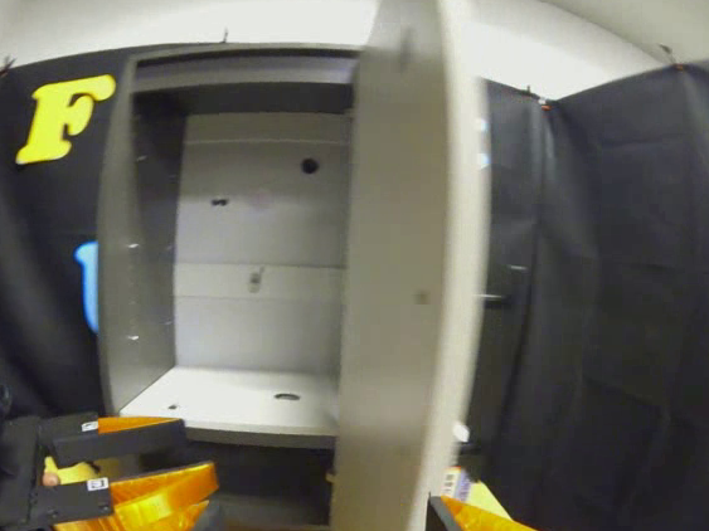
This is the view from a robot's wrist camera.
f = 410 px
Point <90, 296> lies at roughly 86.1 cm from the camera.
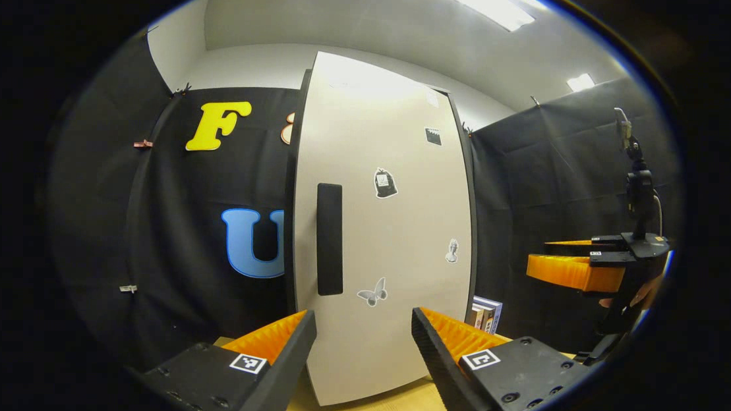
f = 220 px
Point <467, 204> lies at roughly 38.7 cm from the camera.
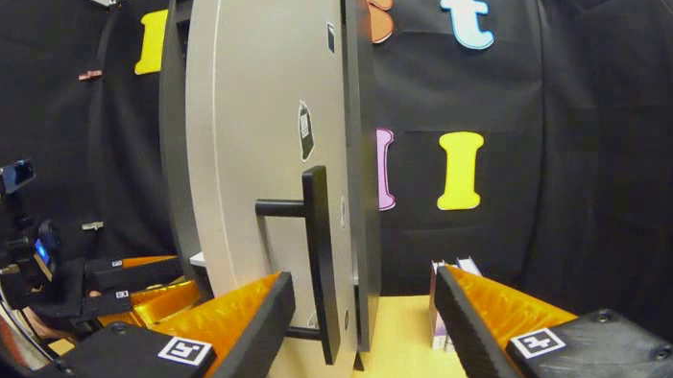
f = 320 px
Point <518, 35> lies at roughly 86.0 cm from the camera.
